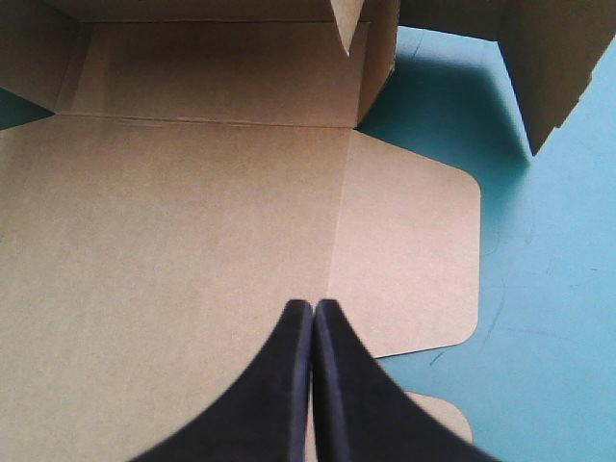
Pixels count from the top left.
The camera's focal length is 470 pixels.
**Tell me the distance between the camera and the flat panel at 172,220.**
35.6cm

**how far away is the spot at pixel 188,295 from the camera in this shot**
33.1cm

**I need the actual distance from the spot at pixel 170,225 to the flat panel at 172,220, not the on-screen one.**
0.4cm

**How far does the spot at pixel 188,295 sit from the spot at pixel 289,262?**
7.4cm

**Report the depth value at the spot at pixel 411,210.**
33.7cm

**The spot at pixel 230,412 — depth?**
7.1cm

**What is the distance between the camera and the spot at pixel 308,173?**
35.8cm

